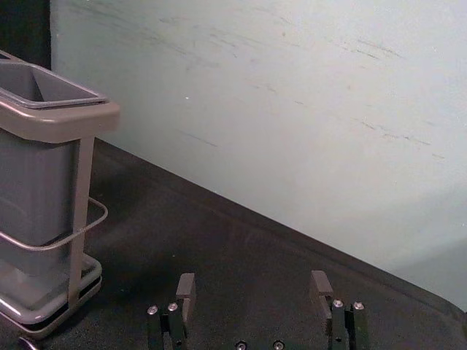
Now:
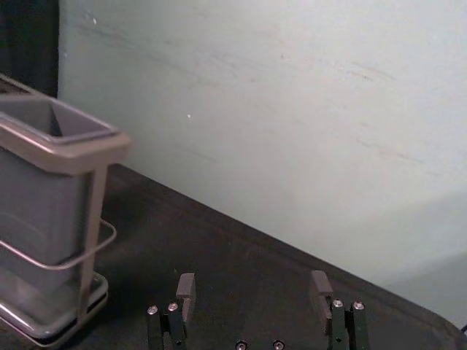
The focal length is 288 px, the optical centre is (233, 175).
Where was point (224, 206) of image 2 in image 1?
[223, 191]
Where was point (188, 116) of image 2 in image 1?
[186, 98]
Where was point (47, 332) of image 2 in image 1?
[36, 317]
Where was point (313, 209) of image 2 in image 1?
[314, 194]
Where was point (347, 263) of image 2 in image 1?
[348, 248]
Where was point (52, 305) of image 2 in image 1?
[40, 290]
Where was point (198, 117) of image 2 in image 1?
[196, 100]
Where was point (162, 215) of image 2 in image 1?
[159, 198]
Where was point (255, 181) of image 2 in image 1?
[255, 165]
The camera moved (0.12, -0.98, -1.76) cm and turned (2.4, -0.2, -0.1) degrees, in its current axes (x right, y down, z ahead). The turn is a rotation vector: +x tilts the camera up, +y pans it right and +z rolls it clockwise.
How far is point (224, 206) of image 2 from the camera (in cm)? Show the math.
Same point in image 1: (223, 191)
Lens distortion: small
Without the rotation = (223, 191) rotated by (-2.4, 0.2, 0.1) degrees = (224, 203)
Parallax in y = 203 − 206 = -3 px, too small to triangulate
Depth by eye ≈ 81.3 cm
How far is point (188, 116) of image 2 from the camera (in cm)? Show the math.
Same point in image 1: (186, 98)
Lens distortion: small
Without the rotation = (186, 98) rotated by (-2.4, 0.2, 0.1) degrees = (188, 111)
Parallax in y = 111 − 116 = -5 px, too small to triangulate
Depth by eye ≈ 75.7 cm
